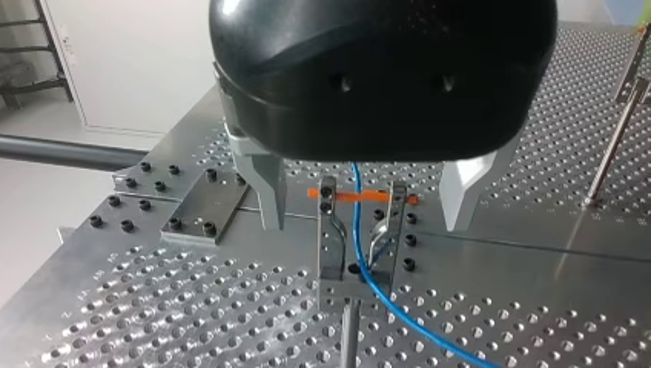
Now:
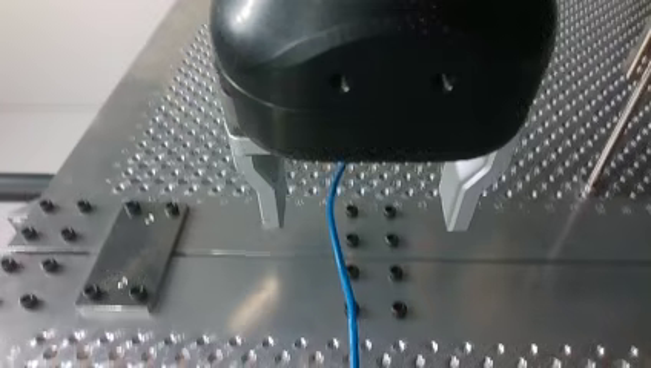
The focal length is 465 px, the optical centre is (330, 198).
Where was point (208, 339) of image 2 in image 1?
[257, 265]
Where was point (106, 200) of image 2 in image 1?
[191, 168]
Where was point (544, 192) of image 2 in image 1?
[549, 199]
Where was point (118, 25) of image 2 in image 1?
[202, 64]
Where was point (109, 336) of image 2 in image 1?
[183, 255]
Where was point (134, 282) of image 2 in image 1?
[207, 220]
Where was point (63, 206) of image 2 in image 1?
[158, 168]
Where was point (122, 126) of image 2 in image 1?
[206, 121]
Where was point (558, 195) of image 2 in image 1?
[560, 203]
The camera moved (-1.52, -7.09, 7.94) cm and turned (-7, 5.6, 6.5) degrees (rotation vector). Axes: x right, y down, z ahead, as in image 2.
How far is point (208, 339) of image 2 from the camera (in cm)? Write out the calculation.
Match in image 1: (257, 265)
Lens distortion: small
Without the rotation = (257, 265) rotated by (7, -5.6, -6.5) degrees = (216, 219)
Disparity in y = 219 − 339 = -120 px
Pixels from centre = 219 − 198 = 21 px
Depth = (focal length × move down − pixels from centre × move ahead) / disparity = (465 × (-7.09) − 21 × 7.94) / (-120) = (-3296.85 − 166.74) / (-120) = -3463.59 / (-120) = 28.9 cm
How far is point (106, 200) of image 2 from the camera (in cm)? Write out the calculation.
Match in image 1: (191, 168)
Lens distortion: small
Without the rotation = (191, 168) rotated by (7, -5.6, -6.5) degrees = (132, 128)
Disparity in y = 128 − 200 = -72 px
Pixels from centre = 128 − 198 = -70 px
Depth = (focal length × move down − pixels from centre × move ahead) / disparity = (465 × (-7.09) − (-70) × 7.94) / (-72) = (-3296.85 − (-555.8)) / (-72) = -2741.05 / (-72) = 38.1 cm
